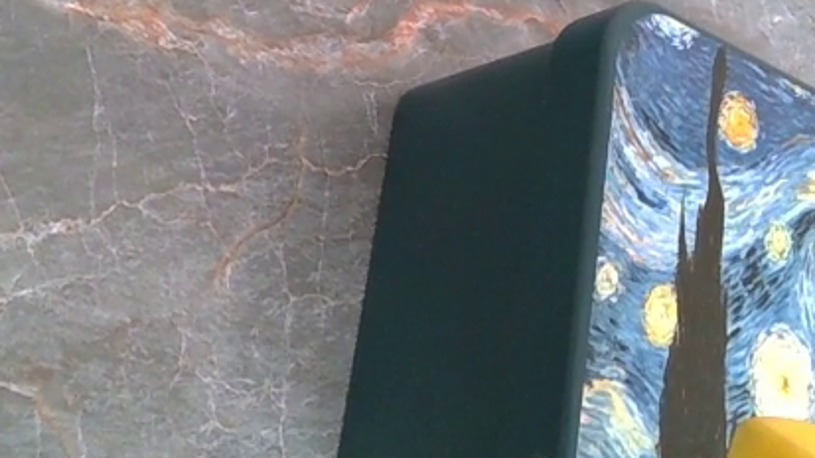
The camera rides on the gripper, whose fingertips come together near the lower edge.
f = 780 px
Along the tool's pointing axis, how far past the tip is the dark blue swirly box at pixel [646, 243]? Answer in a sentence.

The forward distance from the fingertips along the approach axis to the dark blue swirly box is 55 mm.

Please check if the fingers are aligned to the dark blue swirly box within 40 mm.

no

